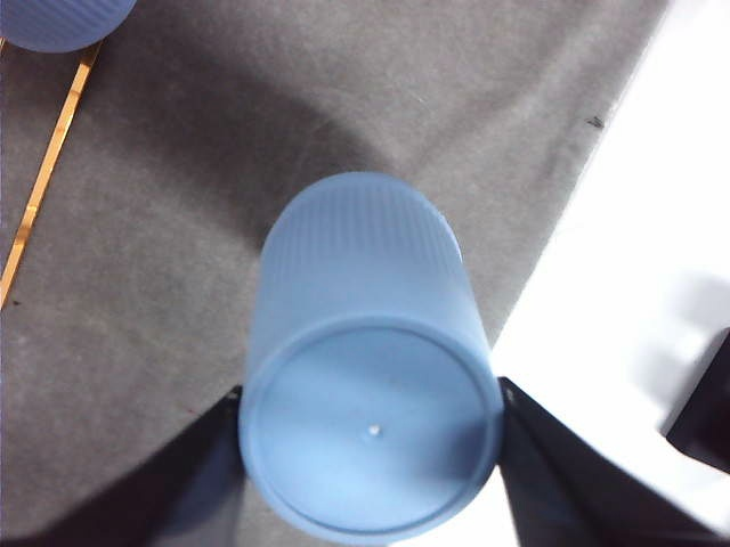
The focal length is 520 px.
Q: In this picture, how far from the camera is pixel (511, 210)?
Options: 32 in | 7 in | 11 in | 19 in
A: 11 in
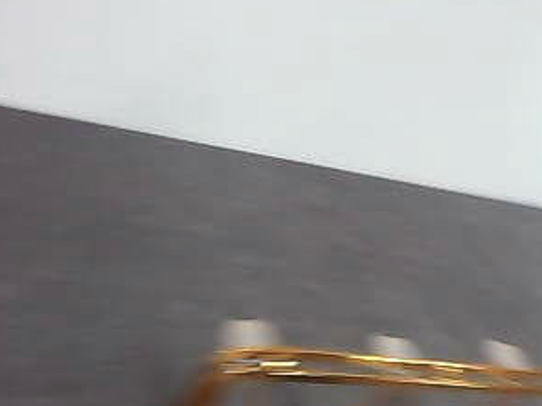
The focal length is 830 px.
Q: In this picture, how far from the camera is pixel (406, 11)?
Options: 32 in | 60 in
A: 32 in
